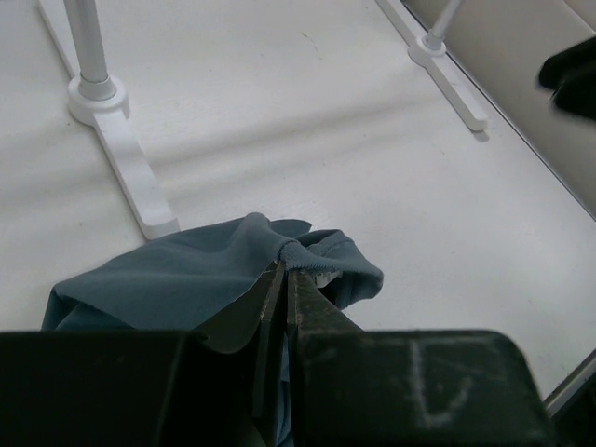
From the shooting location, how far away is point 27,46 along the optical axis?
0.419m

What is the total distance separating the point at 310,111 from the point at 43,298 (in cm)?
37.1

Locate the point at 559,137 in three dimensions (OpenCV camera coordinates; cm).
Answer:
(43.5, -15.4, 60.7)

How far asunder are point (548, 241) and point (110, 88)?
58.0 cm

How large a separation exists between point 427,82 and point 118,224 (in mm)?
523

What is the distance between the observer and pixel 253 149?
1.435 feet

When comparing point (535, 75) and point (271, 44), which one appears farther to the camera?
point (535, 75)

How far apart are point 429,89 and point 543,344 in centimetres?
40.9

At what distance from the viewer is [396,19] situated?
65.8 cm

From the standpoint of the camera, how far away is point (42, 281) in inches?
12.06

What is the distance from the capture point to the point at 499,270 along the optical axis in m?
0.453

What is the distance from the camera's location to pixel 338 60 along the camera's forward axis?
22.33 inches

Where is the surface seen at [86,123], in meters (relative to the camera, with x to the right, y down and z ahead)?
(-0.228, -0.112, 0.383)

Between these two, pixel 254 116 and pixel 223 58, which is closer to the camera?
pixel 254 116

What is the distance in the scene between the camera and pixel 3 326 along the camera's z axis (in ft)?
0.930

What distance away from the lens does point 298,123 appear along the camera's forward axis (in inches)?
18.83

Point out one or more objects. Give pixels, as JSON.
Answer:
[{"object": "t-shirt", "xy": [186, 275]}]

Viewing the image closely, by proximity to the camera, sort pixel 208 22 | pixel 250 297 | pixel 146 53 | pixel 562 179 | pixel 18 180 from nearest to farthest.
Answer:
pixel 250 297 → pixel 18 180 → pixel 146 53 → pixel 208 22 → pixel 562 179
